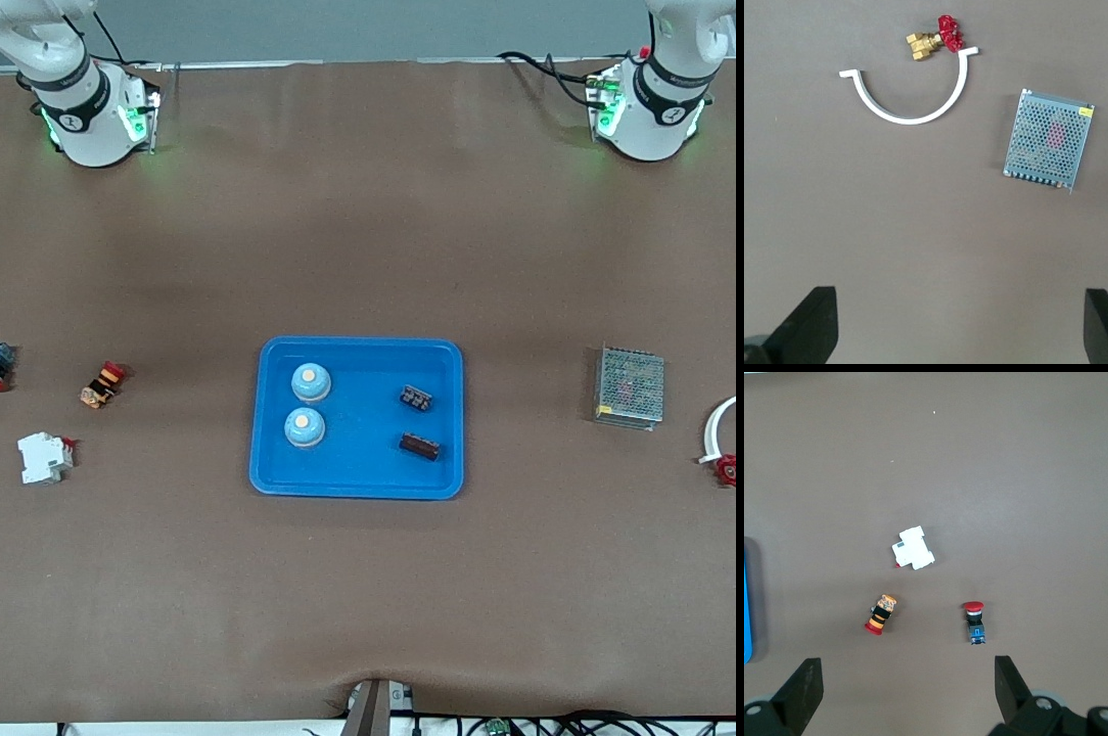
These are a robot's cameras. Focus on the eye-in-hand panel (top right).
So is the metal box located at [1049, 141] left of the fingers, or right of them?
right
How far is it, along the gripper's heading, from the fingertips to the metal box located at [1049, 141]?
0.433 metres
